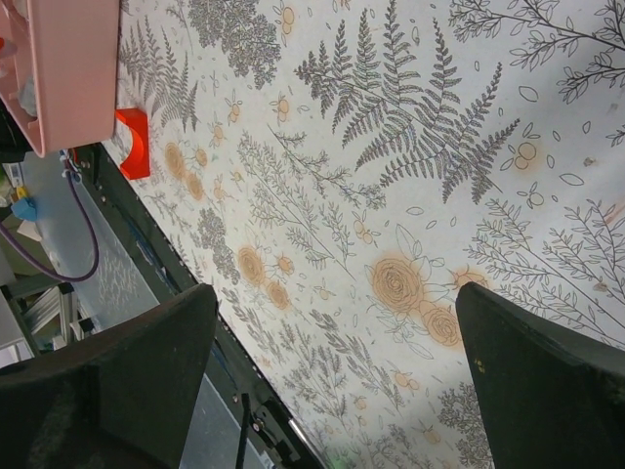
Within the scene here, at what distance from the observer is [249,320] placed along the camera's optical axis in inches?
17.71

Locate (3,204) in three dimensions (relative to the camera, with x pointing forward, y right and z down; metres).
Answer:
(1.168, -0.821, -0.079)

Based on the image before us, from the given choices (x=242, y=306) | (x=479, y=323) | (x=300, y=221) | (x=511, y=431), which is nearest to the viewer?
(x=511, y=431)

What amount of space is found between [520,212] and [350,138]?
0.387 feet

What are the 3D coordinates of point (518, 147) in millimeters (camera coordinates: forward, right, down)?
(203, 102, -43)

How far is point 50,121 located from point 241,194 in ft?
0.858

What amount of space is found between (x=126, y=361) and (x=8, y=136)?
62.5cm

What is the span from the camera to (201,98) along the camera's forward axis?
38.9 cm

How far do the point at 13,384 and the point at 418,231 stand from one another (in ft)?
0.747

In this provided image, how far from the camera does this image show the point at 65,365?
79mm

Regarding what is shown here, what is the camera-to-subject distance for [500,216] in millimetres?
220

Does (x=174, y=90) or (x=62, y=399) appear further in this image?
(x=174, y=90)

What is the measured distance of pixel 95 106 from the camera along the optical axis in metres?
0.508

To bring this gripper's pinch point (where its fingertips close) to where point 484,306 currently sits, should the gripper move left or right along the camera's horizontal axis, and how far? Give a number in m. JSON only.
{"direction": "right", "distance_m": 0.041}

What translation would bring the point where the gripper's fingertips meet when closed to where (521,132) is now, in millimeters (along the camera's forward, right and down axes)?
(51, 94, -70)

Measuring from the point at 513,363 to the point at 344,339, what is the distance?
0.254m

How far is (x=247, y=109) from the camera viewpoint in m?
0.346

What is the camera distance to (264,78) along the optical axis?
322 mm

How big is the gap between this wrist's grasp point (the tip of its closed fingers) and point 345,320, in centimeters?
19.5

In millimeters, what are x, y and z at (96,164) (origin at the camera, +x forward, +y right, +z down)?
(623, -309, -100)

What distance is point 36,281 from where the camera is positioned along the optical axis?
2.344 meters

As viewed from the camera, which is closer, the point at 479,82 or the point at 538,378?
the point at 538,378

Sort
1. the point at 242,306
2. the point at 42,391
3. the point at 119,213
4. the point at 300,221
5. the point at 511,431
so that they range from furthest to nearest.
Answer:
the point at 119,213 → the point at 242,306 → the point at 300,221 → the point at 511,431 → the point at 42,391

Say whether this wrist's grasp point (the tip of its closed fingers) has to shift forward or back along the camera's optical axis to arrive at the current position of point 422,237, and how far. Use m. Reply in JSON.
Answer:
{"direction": "forward", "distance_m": 0.112}

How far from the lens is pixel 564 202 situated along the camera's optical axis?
0.195 m

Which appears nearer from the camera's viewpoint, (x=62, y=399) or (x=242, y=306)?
(x=62, y=399)

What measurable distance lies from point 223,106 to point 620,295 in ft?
1.040
